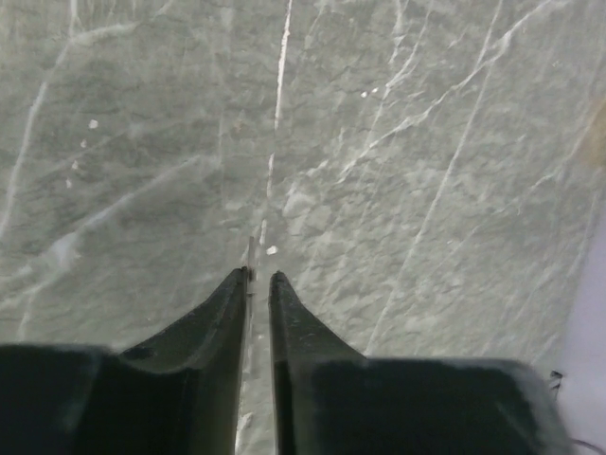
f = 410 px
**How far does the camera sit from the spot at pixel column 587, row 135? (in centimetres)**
It's roughly 53 cm from the lens.

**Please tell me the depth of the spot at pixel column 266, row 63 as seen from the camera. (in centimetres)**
It's roughly 23 cm from the lens.

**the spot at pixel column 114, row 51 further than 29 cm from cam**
nope

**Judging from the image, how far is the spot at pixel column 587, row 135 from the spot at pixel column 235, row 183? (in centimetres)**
Just about 50 cm.

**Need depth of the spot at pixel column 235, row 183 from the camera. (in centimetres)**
Close to 23 cm.

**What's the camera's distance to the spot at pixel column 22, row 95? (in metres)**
0.16 m, roughly.

